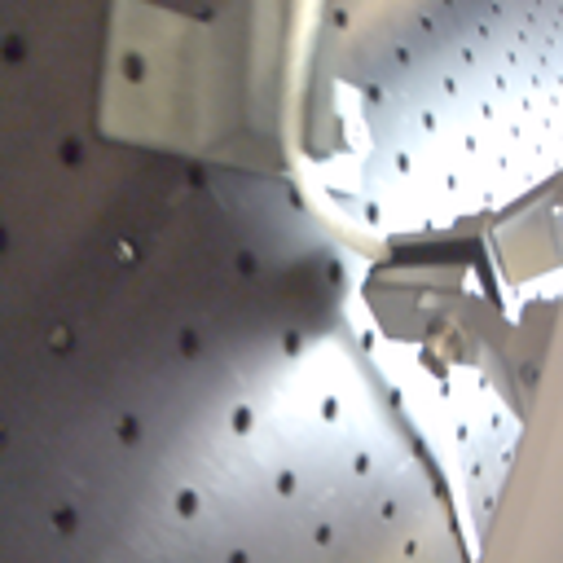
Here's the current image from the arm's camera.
- Which lies at the greater depth: the point at (323, 72) or the point at (270, 208)? Answer in a sentence.
- Comparing the point at (323, 72) with the point at (270, 208), the object at greater depth is the point at (270, 208).
- Which lies at the greater depth: the point at (24, 103) or the point at (538, 164)? Answer in a sentence.
- Comparing the point at (24, 103) with the point at (538, 164), the object at greater depth is the point at (538, 164).
- Which lies at the greater depth: the point at (129, 279) or the point at (323, 398)? Answer in a sentence.
- Comparing the point at (129, 279) with the point at (323, 398), the object at greater depth is the point at (323, 398).
- please estimate depth for the point at (68, 186)
Round it. Tell me briefly.
- The point at (68, 186) is at a depth of 0.10 meters.
